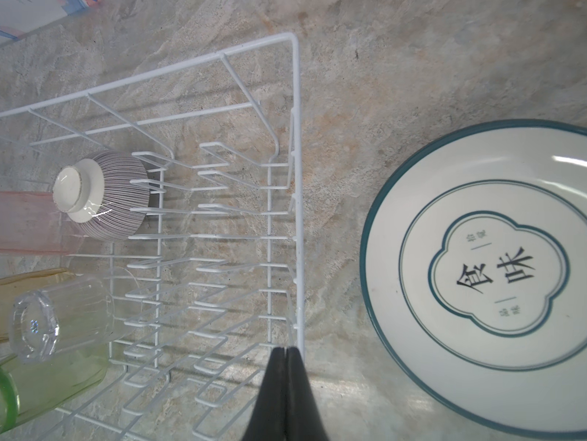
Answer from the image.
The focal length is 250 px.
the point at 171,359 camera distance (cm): 31.4
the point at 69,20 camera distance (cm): 40.8
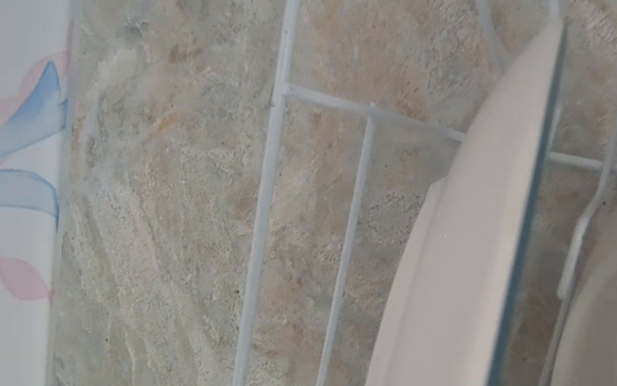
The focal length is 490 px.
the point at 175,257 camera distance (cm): 36.3
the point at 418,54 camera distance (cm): 26.2
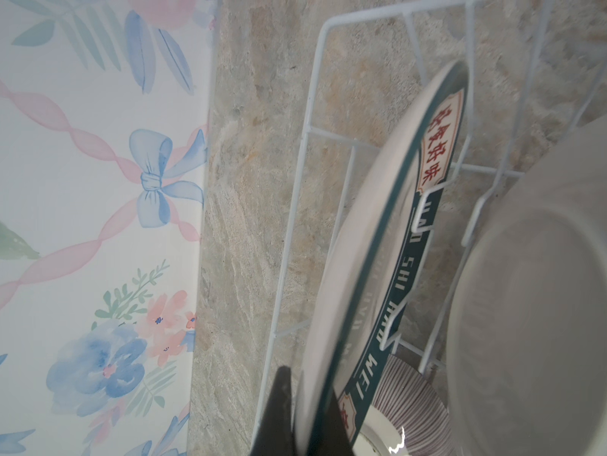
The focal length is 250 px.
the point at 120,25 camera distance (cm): 32.7
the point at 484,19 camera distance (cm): 19.8
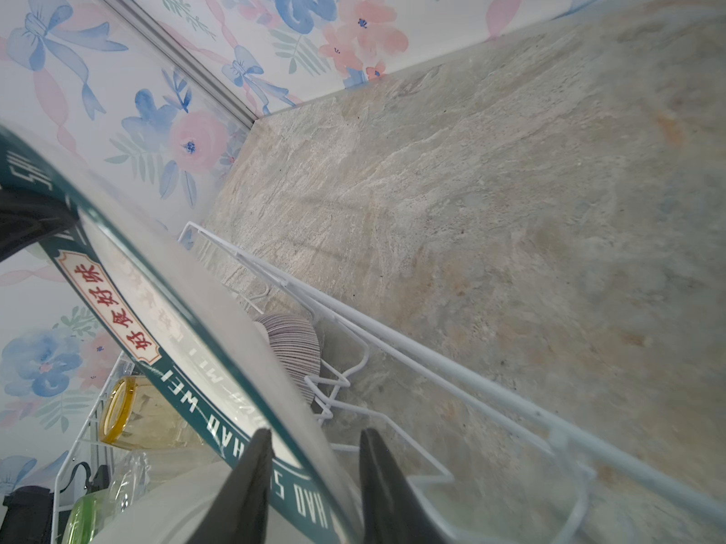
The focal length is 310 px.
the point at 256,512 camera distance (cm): 6.9
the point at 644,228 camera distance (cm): 20.0
